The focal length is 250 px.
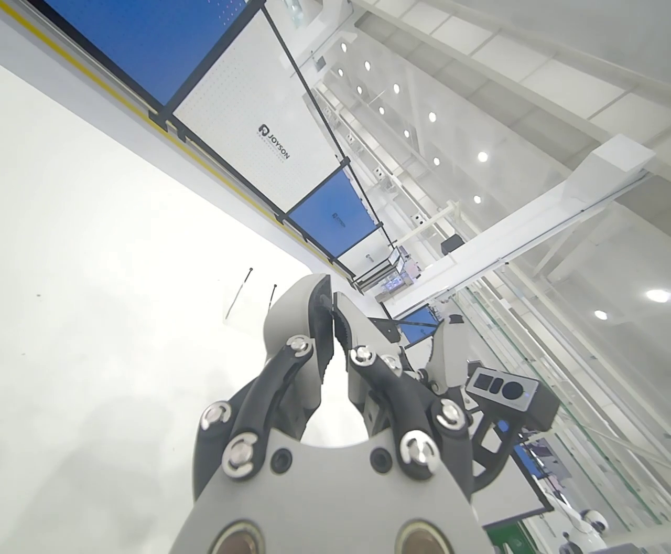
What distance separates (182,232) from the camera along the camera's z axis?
0.372 meters

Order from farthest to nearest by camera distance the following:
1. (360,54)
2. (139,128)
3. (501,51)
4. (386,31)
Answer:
(360,54) > (386,31) > (501,51) > (139,128)

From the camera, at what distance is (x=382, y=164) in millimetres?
5058

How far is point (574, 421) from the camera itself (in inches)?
143.34

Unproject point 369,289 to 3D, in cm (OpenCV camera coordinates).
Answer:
(70.8, -5.9, 419.1)

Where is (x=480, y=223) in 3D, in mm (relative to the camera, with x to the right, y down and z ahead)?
(2721, -1251, 4237)

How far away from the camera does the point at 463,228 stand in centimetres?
433.0

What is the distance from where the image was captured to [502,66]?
9.213ft

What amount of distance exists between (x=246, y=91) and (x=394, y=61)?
4079mm

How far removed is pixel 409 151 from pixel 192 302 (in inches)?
232.23

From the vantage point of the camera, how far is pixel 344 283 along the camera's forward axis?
3.721m

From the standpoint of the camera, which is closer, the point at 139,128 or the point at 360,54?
the point at 139,128

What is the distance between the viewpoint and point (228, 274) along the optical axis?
0.415 m

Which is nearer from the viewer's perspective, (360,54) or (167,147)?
(167,147)

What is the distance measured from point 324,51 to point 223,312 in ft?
20.983

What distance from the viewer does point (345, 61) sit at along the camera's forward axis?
5.032 m

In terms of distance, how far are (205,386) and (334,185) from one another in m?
2.566
